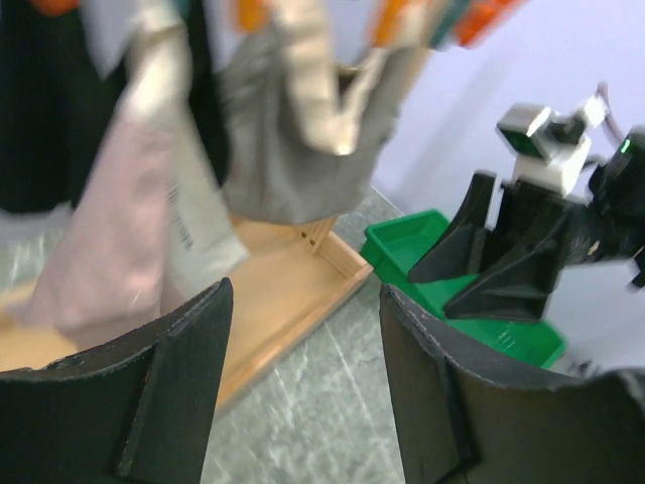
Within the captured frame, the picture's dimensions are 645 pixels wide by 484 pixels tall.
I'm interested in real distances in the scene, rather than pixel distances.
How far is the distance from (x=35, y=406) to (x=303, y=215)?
395 mm

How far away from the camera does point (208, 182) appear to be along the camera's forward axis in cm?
28.1

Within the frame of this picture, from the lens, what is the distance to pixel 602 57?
2.126 feet

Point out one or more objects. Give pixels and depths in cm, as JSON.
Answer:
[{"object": "underwear", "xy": [121, 232], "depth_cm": 25.0}]

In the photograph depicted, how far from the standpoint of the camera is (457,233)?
0.37 metres

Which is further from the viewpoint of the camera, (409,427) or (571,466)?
(409,427)

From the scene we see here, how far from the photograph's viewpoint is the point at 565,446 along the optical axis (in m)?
0.04

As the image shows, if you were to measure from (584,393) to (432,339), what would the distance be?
5.2 cm

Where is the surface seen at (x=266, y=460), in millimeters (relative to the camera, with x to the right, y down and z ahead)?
(-62, 247, 449)

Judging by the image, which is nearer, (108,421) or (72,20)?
(108,421)

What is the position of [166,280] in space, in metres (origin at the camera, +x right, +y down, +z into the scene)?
(-0.118, 0.028, 0.300)

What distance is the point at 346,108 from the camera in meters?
0.34

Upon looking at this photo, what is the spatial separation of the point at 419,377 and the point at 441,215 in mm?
820

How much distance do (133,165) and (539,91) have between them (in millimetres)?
750

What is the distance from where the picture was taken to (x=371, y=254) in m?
0.73

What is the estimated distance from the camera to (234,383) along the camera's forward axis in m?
0.44

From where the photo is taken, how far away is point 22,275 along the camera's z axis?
48.0cm

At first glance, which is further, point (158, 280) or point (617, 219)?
point (617, 219)
